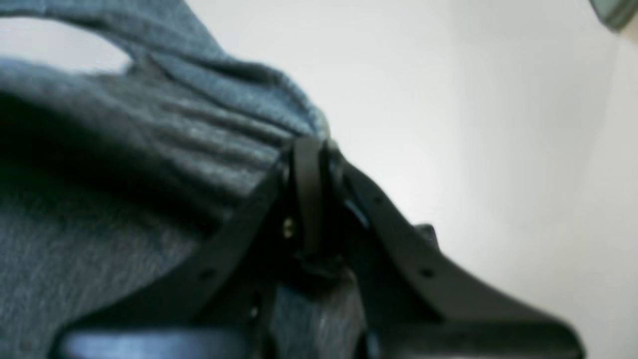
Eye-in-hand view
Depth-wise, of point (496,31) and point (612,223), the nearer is point (612,223).
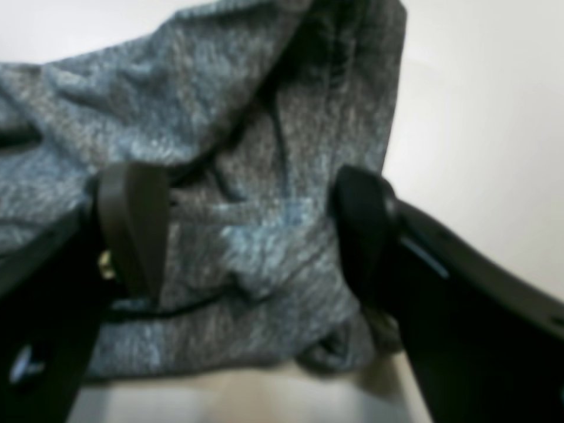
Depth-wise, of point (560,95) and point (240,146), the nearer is point (240,146).
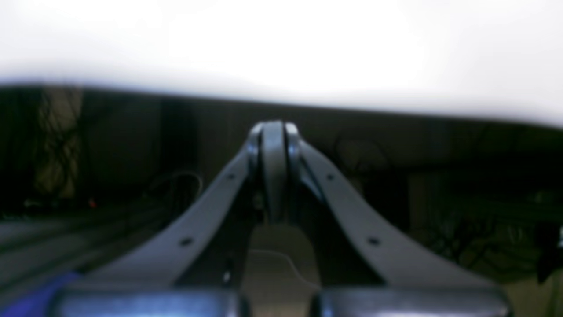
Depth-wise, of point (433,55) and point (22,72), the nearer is point (22,72).
